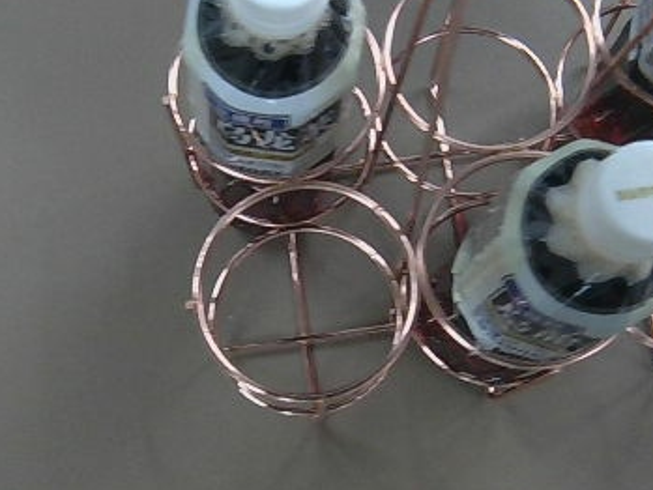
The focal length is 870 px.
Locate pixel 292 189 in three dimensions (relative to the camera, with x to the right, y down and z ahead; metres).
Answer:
(-0.014, -0.023, 0.362)

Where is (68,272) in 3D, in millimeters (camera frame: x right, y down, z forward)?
(-133, 14, 445)

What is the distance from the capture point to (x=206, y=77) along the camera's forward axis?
0.29 meters

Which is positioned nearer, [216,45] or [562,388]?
[216,45]

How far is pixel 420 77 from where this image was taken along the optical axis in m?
0.48

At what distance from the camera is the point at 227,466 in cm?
41.8

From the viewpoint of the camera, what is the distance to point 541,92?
0.48 metres

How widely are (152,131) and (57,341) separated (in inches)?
4.82

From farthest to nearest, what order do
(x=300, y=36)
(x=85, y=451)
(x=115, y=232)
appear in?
(x=115, y=232), (x=85, y=451), (x=300, y=36)

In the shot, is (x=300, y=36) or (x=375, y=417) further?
(x=375, y=417)

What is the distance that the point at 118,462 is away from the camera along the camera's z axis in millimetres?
417

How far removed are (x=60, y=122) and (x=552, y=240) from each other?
30.3 cm

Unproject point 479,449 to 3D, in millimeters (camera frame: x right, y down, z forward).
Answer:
(75, 100, 423)

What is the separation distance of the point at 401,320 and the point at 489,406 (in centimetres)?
6.4

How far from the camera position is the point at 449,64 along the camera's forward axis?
0.48 metres

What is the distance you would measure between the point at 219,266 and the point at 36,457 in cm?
13.1

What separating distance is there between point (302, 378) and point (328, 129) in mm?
153

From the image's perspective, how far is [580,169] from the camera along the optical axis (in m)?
0.26

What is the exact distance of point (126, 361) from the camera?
0.43 meters

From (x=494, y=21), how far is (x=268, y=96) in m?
0.24

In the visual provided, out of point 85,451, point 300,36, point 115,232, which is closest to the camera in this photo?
point 300,36

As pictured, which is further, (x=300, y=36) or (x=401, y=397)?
(x=401, y=397)

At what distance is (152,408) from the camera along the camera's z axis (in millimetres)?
425
